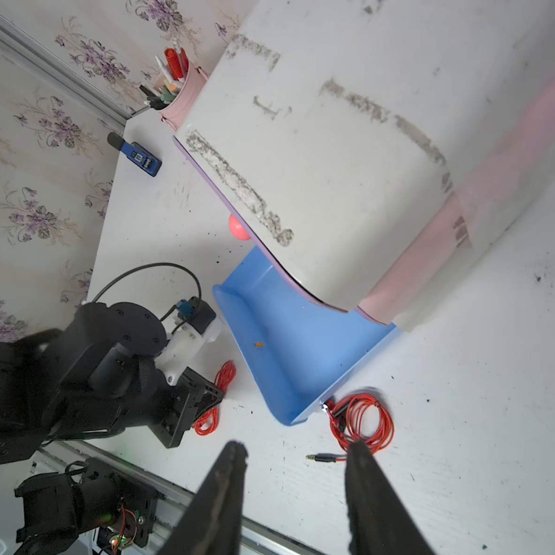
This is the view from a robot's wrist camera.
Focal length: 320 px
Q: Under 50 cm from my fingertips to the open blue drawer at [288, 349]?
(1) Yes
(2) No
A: 1
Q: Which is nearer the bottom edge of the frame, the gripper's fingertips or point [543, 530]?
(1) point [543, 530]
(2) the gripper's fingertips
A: 1
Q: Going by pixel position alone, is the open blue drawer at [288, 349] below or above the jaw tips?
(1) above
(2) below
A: 1
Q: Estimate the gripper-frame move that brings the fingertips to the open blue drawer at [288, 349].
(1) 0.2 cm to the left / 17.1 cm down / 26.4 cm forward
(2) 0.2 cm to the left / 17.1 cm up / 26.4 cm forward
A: 1
